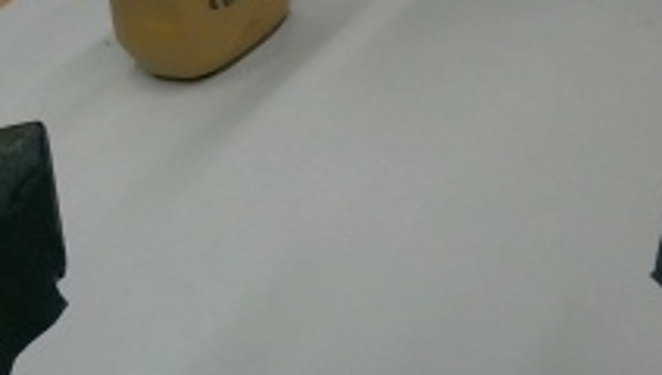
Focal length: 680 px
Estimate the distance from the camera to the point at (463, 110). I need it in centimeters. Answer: 25.0cm, roughly.
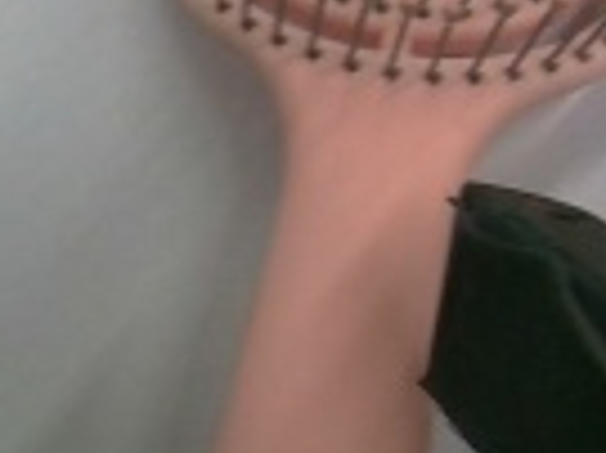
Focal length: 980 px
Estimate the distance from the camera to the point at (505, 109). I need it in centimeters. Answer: 14.0cm, roughly.
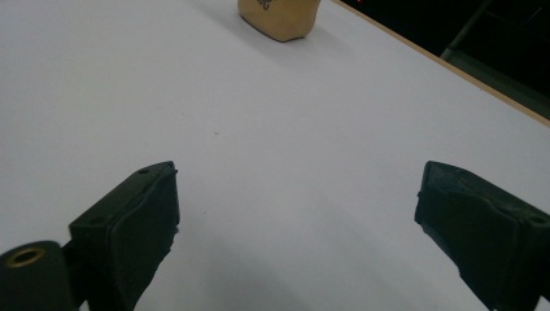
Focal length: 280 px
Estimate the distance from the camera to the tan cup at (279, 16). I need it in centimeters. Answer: 27.3cm, roughly.
